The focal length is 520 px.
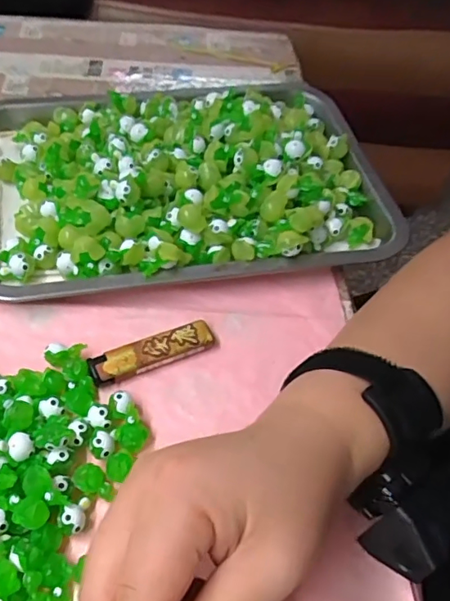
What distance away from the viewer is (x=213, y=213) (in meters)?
0.382

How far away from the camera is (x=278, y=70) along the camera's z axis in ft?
1.725

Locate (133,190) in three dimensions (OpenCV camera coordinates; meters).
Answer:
(-0.063, -0.072, 0.353)

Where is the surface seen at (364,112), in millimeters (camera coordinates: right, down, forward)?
(261, -360, 1122)

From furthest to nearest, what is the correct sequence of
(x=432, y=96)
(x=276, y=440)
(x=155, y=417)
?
(x=432, y=96) > (x=155, y=417) > (x=276, y=440)

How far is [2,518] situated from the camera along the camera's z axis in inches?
9.15

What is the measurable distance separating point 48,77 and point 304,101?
0.229 metres

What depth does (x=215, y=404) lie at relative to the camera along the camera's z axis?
1.027 ft

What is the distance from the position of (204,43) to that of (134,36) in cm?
6.9

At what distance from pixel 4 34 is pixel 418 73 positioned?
77.0 cm

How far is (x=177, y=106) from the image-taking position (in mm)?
433

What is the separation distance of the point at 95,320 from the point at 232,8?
783mm

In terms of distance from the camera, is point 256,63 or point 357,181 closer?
point 357,181

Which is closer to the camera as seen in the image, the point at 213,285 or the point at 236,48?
the point at 213,285

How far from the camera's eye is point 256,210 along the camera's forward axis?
385 mm

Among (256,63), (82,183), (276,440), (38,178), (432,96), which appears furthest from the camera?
(432,96)

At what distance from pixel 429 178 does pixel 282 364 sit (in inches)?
43.26

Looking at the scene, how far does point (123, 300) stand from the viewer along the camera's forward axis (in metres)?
0.350

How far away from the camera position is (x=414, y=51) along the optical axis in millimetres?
995

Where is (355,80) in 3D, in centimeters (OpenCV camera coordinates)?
(22.6, -39.1, 104.3)

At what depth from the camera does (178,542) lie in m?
0.167

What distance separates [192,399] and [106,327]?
0.074 metres

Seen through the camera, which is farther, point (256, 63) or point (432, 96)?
point (432, 96)
